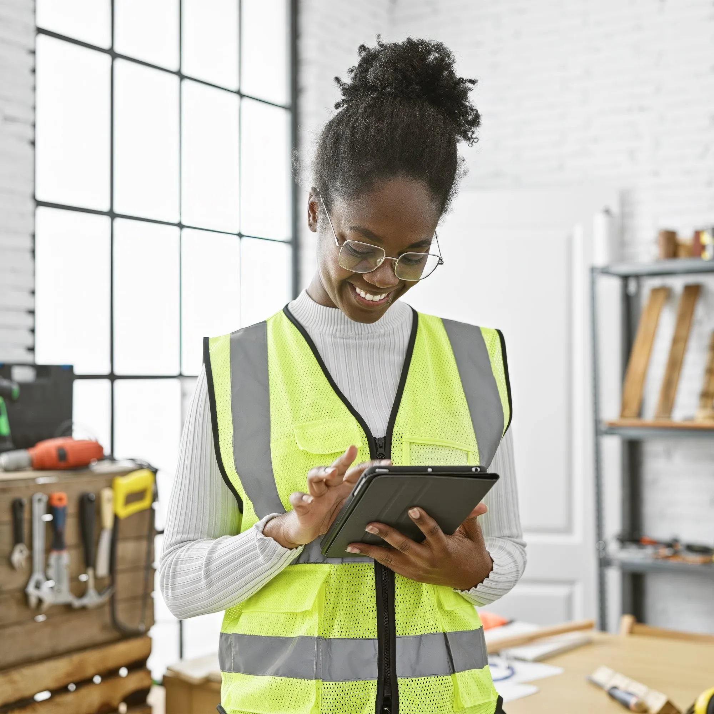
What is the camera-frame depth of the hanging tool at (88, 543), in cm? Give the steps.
Edges: (93, 493), (92, 607)
Physical span across the line of sight ≈ 29.8 cm
Span in pixels = √((93 - 92)² + (607 - 493)²) = 114 px
Focal length ≈ 850 px
Depth = focal length × physical span / span in pixels = 850 × 29.8 / 114 = 222.2 cm
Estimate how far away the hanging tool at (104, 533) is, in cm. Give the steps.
Edges: (108, 487), (102, 578)
Physical span across the line of sight ≈ 24.3 cm
Span in pixels = √((108 - 102)² + (578 - 487)²) = 91 px
Depth = focal length × physical span / span in pixels = 850 × 24.3 / 91 = 227.0 cm
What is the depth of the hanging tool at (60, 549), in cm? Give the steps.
Edges: (52, 492), (63, 604)
Physical span across the line of sight ≈ 28.5 cm
Span in pixels = √((63 - 52)² + (604 - 492)²) = 113 px
Depth = focal length × physical span / span in pixels = 850 × 28.5 / 113 = 214.4 cm
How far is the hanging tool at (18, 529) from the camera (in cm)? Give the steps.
Edges: (20, 497), (18, 569)
Physical span across the line of sight ≈ 17.4 cm
Span in pixels = √((20 - 18)² + (569 - 497)²) = 72 px
Depth = focal length × physical span / span in pixels = 850 × 17.4 / 72 = 205.4 cm
